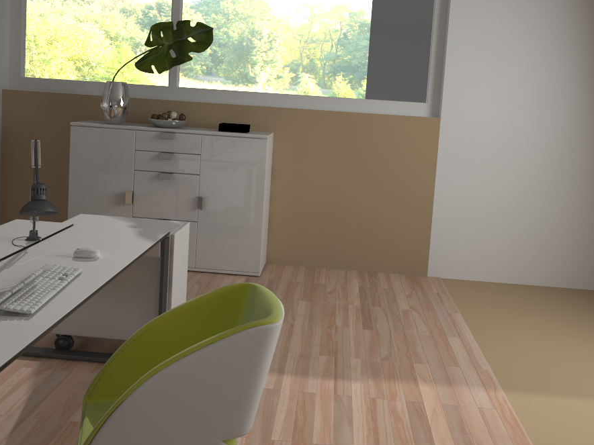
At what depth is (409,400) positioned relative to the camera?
2.96 meters

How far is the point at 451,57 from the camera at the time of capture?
179 inches

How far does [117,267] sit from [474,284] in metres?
3.23

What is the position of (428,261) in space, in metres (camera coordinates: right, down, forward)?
(1.08, 0.31, 4.91)

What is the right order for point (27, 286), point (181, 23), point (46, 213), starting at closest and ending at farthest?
point (27, 286), point (46, 213), point (181, 23)

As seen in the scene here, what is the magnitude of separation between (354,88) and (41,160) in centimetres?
267

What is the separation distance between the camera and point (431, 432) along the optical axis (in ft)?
8.87

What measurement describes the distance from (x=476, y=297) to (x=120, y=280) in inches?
105

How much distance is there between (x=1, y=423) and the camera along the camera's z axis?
2.59 meters

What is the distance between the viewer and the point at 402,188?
15.7 ft

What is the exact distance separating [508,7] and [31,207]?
3.79 meters

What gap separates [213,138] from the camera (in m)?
4.44

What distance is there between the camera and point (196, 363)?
1.63m

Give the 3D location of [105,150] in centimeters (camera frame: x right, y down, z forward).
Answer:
(-146, -55, 452)

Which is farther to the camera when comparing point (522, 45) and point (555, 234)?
point (555, 234)

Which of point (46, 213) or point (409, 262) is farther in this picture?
point (409, 262)

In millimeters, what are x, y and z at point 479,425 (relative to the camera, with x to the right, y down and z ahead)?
(820, 902, 2782)

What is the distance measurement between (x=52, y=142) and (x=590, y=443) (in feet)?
14.1

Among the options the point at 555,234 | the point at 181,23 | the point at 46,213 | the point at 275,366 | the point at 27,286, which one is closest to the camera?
the point at 27,286

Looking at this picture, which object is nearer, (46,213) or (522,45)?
(46,213)

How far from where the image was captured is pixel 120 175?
4.55 m

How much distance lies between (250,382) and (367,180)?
129 inches

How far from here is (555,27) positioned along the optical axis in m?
4.43
